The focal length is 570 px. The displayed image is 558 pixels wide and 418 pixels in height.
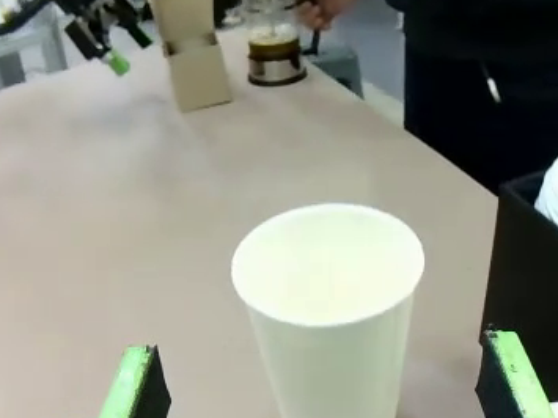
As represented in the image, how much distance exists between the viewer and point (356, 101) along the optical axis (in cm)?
82.4

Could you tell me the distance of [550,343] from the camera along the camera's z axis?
32.7cm

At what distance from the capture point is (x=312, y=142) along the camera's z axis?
2.401 ft

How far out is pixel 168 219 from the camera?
61.6 cm

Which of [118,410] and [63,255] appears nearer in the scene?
[118,410]

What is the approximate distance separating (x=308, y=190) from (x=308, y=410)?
378mm

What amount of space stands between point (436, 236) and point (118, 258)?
31.6 centimetres

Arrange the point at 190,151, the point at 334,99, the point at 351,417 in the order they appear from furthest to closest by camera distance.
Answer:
the point at 334,99 > the point at 190,151 > the point at 351,417

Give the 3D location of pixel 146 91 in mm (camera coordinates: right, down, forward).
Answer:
(-228, -201, 957)

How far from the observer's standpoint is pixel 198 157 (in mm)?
732

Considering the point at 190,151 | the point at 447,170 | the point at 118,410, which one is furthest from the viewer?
the point at 190,151

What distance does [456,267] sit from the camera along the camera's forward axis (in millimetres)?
498

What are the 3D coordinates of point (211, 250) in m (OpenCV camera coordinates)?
(-0.067, 0.041, 0.560)

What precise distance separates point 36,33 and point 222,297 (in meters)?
2.209

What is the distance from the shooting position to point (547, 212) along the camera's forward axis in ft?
1.041

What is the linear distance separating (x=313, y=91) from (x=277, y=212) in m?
0.330

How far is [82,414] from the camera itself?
401mm

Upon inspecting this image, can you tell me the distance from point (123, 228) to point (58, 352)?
183 millimetres

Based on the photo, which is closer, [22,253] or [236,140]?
[22,253]

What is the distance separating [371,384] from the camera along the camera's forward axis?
0.863 feet

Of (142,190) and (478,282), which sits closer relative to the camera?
(478,282)

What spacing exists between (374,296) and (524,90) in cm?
49.4

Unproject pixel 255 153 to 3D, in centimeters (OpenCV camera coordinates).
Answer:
(-3.0, -7.0, 72.0)
